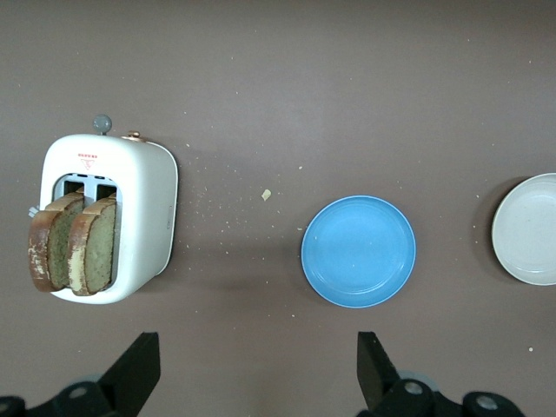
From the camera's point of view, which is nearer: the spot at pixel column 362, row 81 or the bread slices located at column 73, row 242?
the bread slices located at column 73, row 242
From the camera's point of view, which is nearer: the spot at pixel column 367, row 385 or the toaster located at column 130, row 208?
the spot at pixel column 367, row 385
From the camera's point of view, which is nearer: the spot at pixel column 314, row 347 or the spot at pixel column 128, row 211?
the spot at pixel column 128, row 211
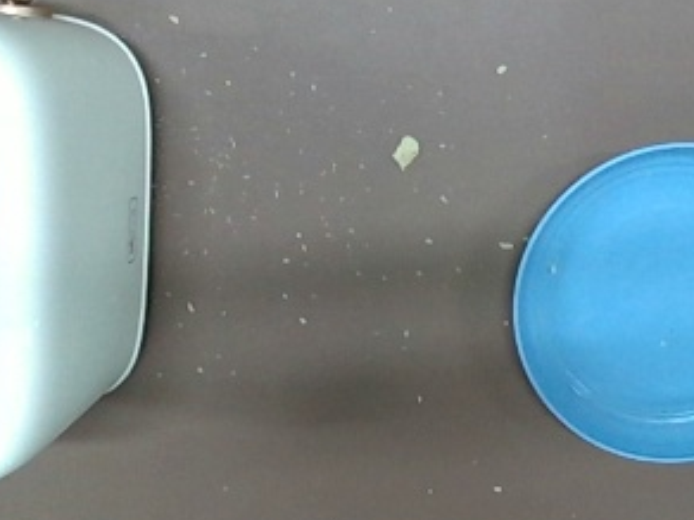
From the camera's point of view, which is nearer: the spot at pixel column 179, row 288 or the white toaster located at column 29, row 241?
the white toaster located at column 29, row 241
